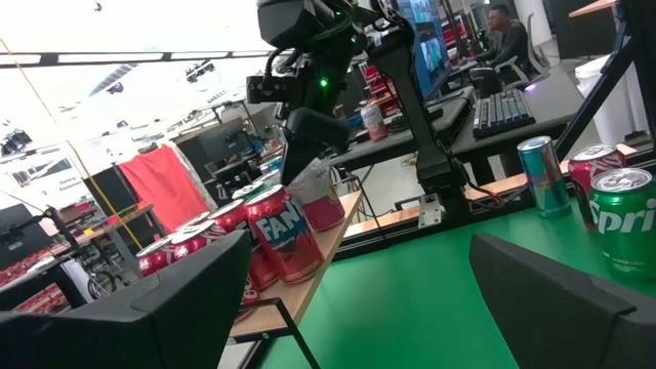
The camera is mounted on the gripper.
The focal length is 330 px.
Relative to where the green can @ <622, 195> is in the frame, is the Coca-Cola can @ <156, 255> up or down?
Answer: down
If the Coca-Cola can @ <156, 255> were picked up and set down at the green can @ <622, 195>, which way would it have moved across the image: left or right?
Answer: right
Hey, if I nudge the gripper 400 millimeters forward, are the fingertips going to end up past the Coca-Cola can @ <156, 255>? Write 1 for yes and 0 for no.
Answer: 1
